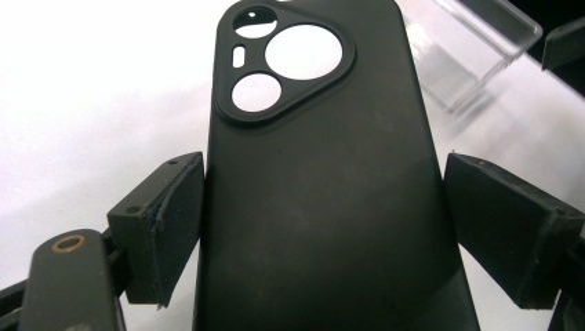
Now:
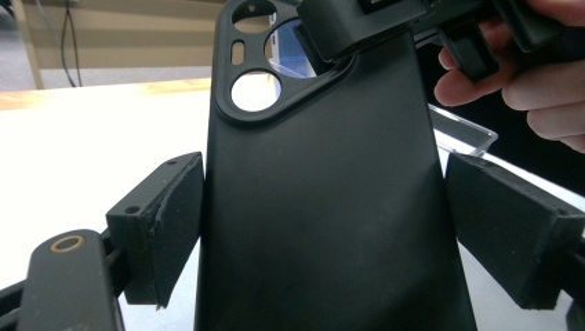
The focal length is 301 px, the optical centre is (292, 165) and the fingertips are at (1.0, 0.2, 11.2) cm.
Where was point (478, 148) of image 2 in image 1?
[518, 47]
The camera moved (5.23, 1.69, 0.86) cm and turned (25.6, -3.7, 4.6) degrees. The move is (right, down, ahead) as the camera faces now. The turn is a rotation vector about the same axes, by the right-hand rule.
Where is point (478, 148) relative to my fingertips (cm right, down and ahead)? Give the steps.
Same point in image 1: (518, 47)
Lens distortion: small
Corrected for the turn = (518, 47) rotated by (-25.6, 3.7, -4.6) degrees = (525, 167)
Shift in x = 525 - 478 = 47 px
Pixels from centre = 525 - 292 = 233 px
Depth = (focal length * move right - pixels from centre * move ahead) / shift = (301 * 5.23 - 233 * 0.86) / 47 = (1574.23 - 200.38) / 47 = 1373.85 / 47 = 29.2 cm
Right of the camera = (x - centre x) * depth / focal length = (478 - 292) * 29.2 / 301 = 18.0 cm
Down from the camera = (y - centre y) * depth / focal length = (148 - 165) * 29.2 / 301 = -1.6 cm
From the fingertips = (right, down, depth) - fingertips = (18.0, -1.6, 29.2) - (1.0, 0.2, 11.2) = (17.0, -1.8, 18.0) cm
Between the fingers? no
